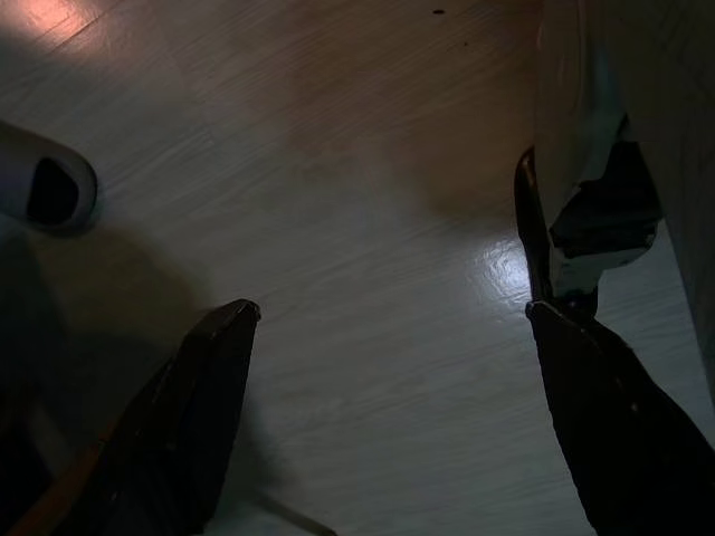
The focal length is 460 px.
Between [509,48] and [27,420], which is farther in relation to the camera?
[27,420]

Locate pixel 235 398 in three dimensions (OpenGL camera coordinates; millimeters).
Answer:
(-26, -27, -91)

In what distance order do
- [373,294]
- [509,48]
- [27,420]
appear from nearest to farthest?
[509,48]
[373,294]
[27,420]

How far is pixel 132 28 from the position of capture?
0.517 metres

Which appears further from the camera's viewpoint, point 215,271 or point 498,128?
point 215,271

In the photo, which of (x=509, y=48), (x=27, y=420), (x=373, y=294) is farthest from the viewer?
(x=27, y=420)

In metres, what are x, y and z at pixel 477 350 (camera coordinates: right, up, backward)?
(0.134, -0.099, -0.529)

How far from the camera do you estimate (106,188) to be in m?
0.573

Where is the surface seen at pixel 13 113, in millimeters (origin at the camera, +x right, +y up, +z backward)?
(-446, 194, -576)

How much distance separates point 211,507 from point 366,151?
44.1 centimetres

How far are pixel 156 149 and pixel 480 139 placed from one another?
14.78 inches

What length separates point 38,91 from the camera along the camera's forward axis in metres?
0.560

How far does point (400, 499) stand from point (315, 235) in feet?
1.238

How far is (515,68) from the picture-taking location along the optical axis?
43.5 cm

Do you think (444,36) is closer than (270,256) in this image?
Yes

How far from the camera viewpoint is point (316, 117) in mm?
488

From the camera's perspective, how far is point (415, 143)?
475 millimetres

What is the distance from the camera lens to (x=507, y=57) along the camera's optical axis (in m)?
0.434

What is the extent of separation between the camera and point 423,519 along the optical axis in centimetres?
61.1

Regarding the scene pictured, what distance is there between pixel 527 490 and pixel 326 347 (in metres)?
0.308

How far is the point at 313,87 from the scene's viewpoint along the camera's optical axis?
1.577 feet

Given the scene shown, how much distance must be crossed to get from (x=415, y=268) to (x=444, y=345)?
0.330 ft

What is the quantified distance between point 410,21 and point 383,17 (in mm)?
27
